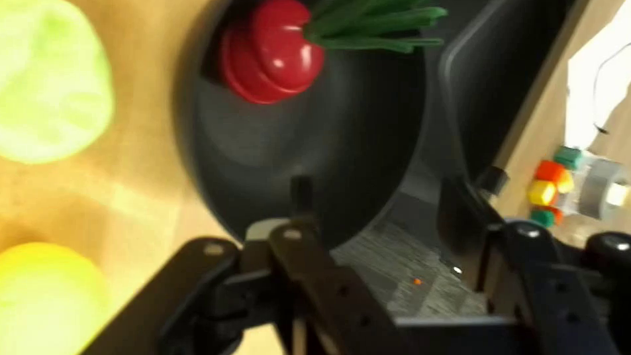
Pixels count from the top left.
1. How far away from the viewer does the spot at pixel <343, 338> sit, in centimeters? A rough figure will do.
8 cm
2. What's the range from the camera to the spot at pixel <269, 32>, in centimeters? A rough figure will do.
25 cm
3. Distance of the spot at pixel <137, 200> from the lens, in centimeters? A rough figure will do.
28 cm
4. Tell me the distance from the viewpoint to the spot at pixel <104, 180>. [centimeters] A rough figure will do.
26 cm
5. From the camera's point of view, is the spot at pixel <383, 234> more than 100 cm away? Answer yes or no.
yes
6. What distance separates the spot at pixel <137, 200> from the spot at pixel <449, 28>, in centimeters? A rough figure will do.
111 cm
